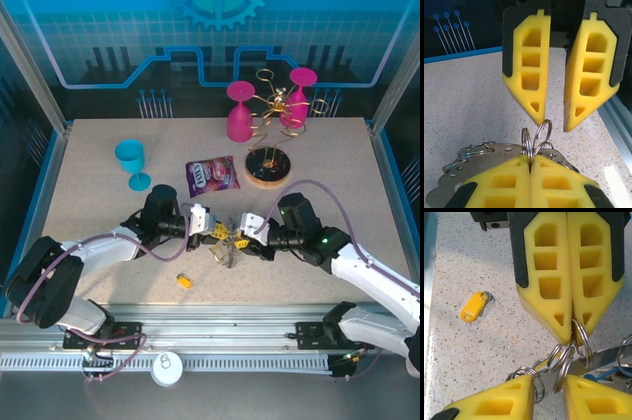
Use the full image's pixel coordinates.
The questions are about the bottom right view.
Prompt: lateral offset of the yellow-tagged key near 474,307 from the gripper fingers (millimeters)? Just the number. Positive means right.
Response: -97

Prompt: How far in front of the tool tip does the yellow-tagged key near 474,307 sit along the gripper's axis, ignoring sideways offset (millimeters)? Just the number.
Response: 184

